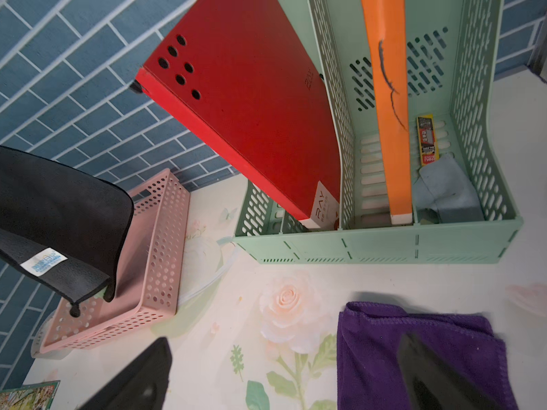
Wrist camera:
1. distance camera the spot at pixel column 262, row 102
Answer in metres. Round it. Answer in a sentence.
Measured from the camera, the spot at pixel column 262, row 102 is 0.26 metres away.
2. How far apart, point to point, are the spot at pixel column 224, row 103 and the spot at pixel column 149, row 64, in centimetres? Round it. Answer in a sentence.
As the crow flies, the spot at pixel column 224, row 103 to the spot at pixel column 149, row 64 is 7 centimetres.
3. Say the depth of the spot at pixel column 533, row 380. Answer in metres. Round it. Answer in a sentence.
In camera coordinates, the spot at pixel column 533, row 380 has a depth of 0.21 metres.
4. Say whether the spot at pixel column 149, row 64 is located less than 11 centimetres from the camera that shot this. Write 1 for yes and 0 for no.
0
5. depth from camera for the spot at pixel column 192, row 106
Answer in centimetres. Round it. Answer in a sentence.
From the viewpoint of this photo, the spot at pixel column 192, row 106 is 20 centimetres away.
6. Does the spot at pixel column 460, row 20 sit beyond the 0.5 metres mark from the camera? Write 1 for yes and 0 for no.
0
